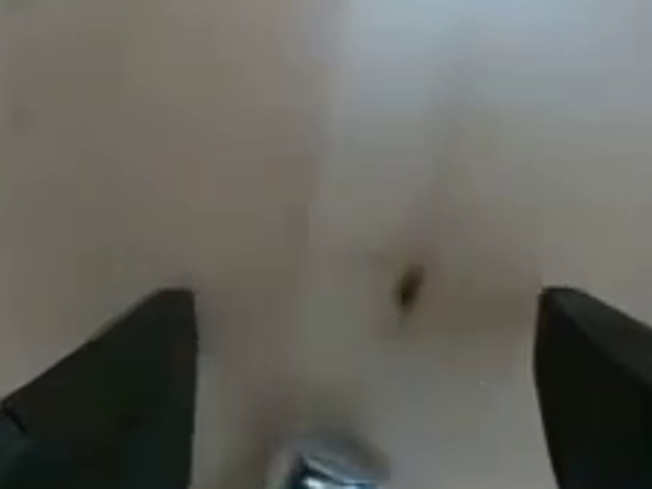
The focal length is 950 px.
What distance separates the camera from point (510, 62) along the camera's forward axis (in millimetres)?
105

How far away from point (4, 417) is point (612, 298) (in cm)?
7.3

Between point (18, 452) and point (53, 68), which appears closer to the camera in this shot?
point (18, 452)

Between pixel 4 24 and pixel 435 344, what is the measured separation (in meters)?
0.06

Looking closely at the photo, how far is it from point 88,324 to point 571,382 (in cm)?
5.2

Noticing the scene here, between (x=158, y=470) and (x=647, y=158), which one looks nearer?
(x=158, y=470)

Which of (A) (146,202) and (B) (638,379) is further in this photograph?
(A) (146,202)

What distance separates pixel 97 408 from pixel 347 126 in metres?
0.04

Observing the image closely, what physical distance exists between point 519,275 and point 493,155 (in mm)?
15

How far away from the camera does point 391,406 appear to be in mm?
115

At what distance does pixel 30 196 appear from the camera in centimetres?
10.0

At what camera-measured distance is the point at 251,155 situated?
103 millimetres

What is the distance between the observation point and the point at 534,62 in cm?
10.6

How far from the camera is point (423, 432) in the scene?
117mm

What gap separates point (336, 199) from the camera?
106 millimetres

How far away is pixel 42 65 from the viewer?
0.317 feet

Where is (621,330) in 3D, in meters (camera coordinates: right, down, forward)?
(0.028, 0.008, 0.093)

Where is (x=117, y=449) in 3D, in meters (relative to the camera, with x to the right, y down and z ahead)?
(-0.016, 0.015, 0.072)

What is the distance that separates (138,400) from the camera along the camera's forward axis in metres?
0.08

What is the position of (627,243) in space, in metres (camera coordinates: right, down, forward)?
(0.036, 0.000, 0.114)

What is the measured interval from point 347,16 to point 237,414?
1.88 inches
